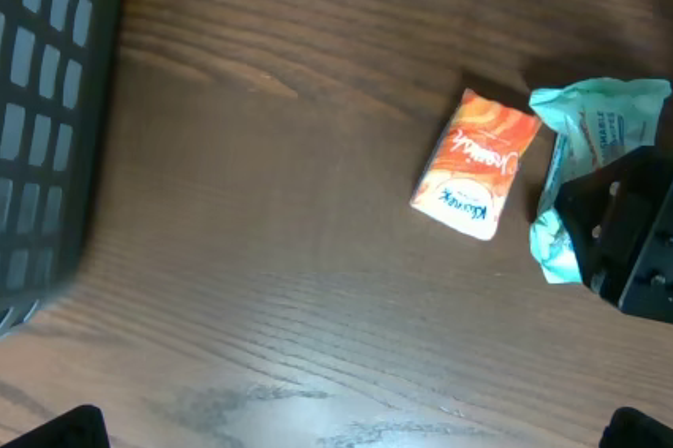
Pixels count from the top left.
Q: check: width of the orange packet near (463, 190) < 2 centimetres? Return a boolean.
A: False
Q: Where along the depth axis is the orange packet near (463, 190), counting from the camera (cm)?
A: ~28.8 centimetres
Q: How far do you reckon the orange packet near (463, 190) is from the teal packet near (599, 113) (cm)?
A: ~8.8 centimetres
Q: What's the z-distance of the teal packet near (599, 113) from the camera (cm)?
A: ~28.6 centimetres
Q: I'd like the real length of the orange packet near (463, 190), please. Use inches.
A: ~2.8 inches
